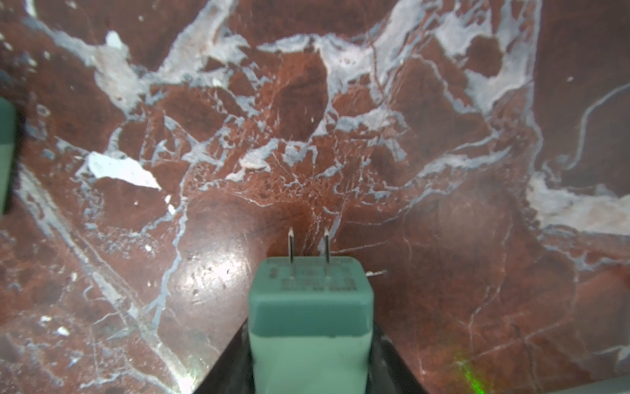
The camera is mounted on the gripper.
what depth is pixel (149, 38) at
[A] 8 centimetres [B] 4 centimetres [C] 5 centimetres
A

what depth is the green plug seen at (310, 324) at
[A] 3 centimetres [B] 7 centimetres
B

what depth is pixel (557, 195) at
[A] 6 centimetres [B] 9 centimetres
B

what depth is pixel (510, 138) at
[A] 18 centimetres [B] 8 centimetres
B

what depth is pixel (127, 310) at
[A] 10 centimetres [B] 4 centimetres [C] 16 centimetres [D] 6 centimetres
A

